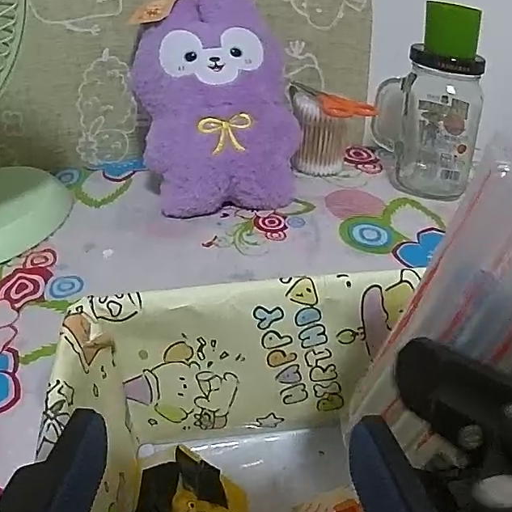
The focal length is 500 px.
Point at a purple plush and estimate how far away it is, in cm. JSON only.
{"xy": [208, 82], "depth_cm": 38.7}
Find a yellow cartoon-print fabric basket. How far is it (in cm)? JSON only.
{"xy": [189, 362], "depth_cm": 20.0}
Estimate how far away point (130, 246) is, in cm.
39.4
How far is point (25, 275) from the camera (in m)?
0.366
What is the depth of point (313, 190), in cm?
45.7
